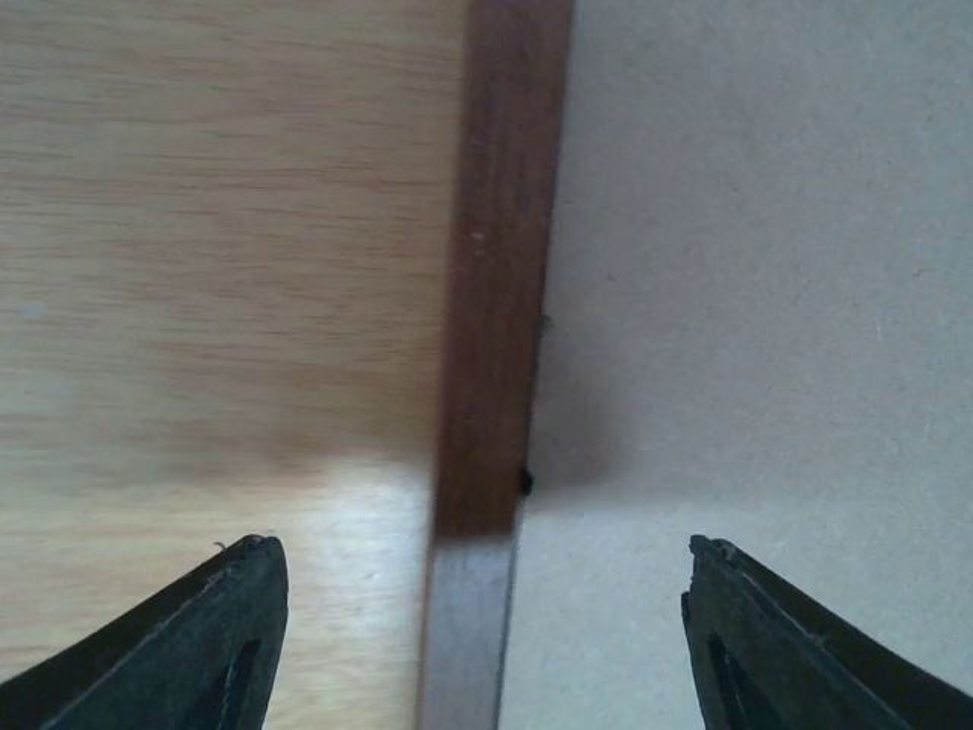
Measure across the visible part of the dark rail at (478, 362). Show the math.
True size ≈ 1.7 cm
Edges: (445, 360), (537, 368)
Size in the image = sqrt((537 - 445)^2 + (368 - 360)^2) = 92 px
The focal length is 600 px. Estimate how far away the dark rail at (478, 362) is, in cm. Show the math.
Depth = focal length * true size / size in the image = 600 * 1.7 / 92 = 11.1 cm
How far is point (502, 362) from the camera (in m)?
0.107
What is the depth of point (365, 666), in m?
0.129
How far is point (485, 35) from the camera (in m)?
0.097
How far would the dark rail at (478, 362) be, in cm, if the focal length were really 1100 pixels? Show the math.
Depth = focal length * true size / size in the image = 1100 * 1.7 / 92 = 20.3 cm
